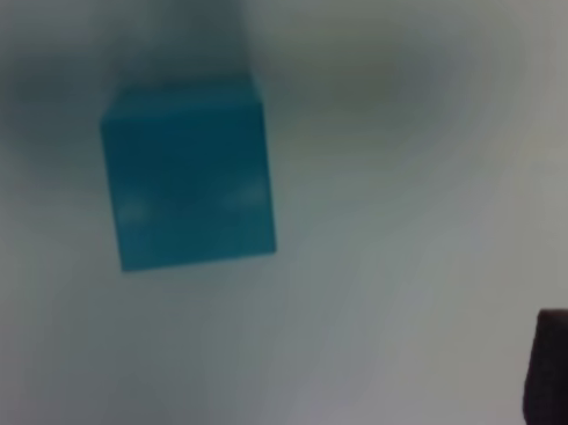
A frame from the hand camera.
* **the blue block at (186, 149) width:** 3.9 centimetres
